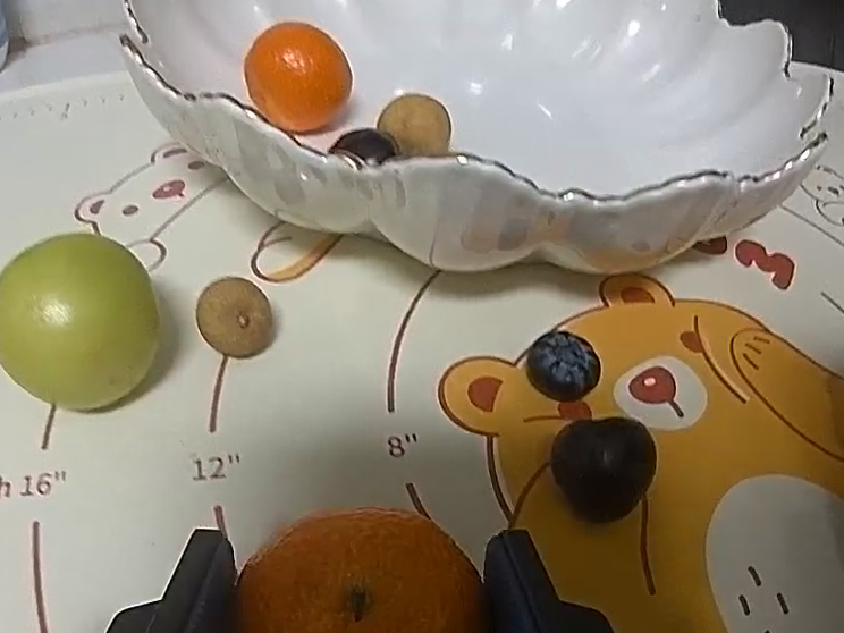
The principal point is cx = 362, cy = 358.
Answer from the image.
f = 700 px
Operator: What would the coordinates of the brown longan be in the camera's reference frame (x right, y down, z forward), in m?
Robot: (0.021, -0.091, 0.249)
Operator: Provide the 3D position vector of the blueberry in the camera's frame, axes x right, y down, z forward, in m.
Robot: (0.058, -0.002, 0.191)
